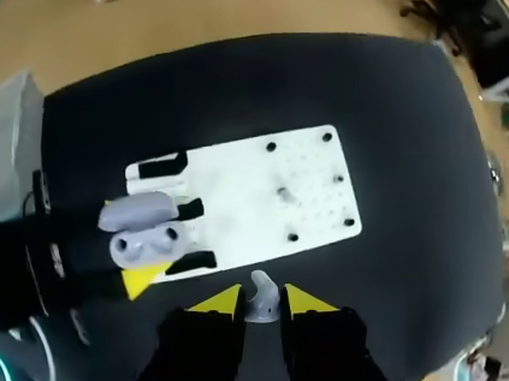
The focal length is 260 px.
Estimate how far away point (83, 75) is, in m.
1.042
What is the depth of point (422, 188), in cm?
37.0
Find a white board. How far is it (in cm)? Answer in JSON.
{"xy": [283, 201], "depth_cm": 32.8}
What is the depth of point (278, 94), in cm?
35.2
